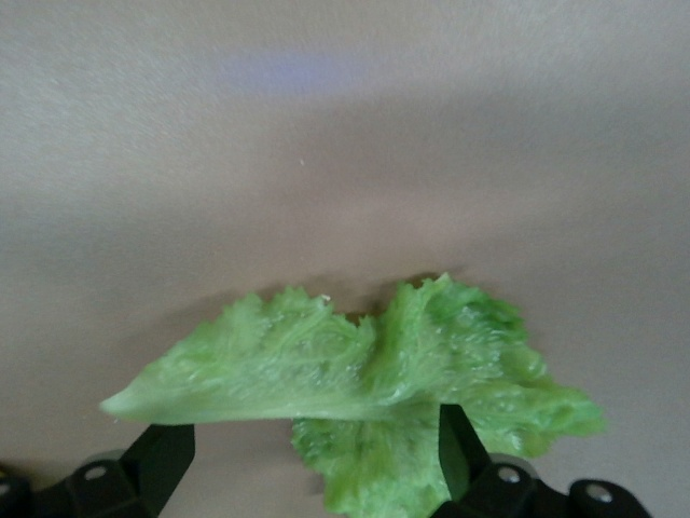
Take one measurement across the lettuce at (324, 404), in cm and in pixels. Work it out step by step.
Physical size ~ 14.6 cm
Opposite edges: (141, 421), (559, 384)
Apparent size = sqrt((559 - 141)**2 + (421 - 384)**2) = 420 px
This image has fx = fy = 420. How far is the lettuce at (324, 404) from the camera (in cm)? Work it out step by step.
Depth = focal length * physical size / apparent size = 420 * 14.6 / 420 = 14.6 cm
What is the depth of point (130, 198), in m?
0.141
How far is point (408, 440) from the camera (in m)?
0.155
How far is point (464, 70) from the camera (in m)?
0.134
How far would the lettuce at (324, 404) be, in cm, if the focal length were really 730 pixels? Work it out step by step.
Depth = focal length * physical size / apparent size = 730 * 14.6 / 420 = 25.4 cm
